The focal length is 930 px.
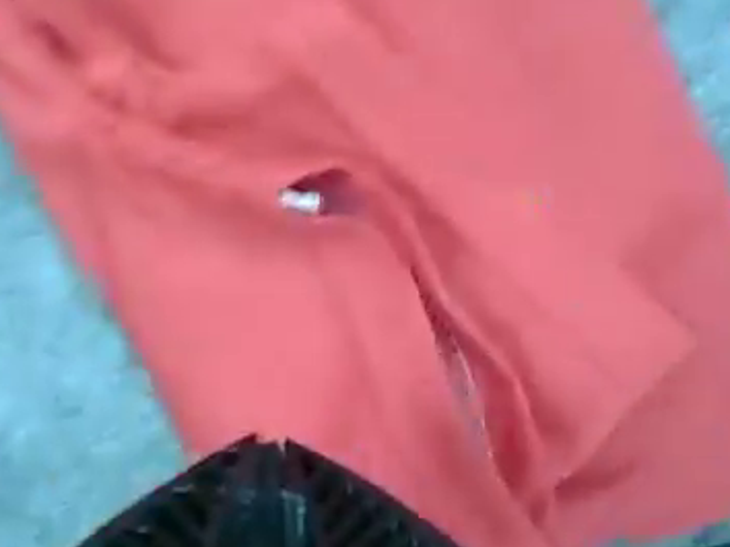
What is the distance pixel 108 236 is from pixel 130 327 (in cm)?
2.1

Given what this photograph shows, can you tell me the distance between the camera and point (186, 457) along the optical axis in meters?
0.218

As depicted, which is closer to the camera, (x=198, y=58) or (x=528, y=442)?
(x=198, y=58)

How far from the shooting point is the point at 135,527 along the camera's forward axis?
10.9cm

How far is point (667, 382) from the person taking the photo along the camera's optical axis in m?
0.222

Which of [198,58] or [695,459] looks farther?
[695,459]

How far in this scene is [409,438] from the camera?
0.220 m

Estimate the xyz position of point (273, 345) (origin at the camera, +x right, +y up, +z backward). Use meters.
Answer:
(-0.021, -0.016, -0.208)

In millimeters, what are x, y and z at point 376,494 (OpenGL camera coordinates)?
(2, -29, -121)

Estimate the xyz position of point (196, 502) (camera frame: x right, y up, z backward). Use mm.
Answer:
(-21, -29, -117)

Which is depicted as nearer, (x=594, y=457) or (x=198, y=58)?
(x=198, y=58)

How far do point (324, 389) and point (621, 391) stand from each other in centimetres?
7.0

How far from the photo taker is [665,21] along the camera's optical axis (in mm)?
192

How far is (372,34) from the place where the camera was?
0.189 metres

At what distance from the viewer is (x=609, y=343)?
21.7 centimetres

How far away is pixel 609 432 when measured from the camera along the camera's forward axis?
0.736ft

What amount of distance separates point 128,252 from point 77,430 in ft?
0.152

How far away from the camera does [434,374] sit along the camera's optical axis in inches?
8.44

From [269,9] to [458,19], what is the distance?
3.7 centimetres

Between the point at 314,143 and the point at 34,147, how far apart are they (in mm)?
57
